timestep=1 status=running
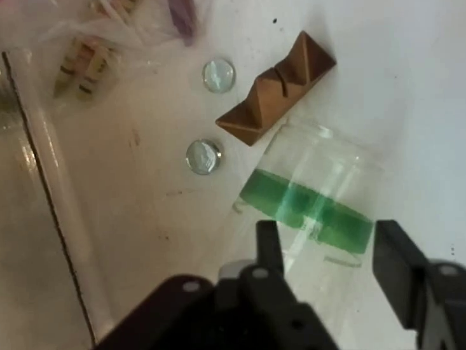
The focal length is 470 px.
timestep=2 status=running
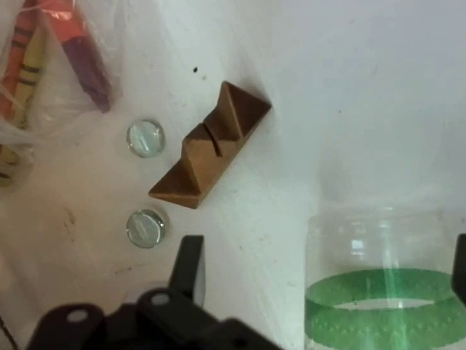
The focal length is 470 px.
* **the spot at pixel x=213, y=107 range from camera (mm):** 215
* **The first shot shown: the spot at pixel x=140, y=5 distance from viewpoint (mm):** 259
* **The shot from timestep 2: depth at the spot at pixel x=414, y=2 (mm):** 186
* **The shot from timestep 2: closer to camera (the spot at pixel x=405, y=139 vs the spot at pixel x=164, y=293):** spot at pixel x=164, y=293
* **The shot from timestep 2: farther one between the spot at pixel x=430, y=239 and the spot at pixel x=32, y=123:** spot at pixel x=32, y=123
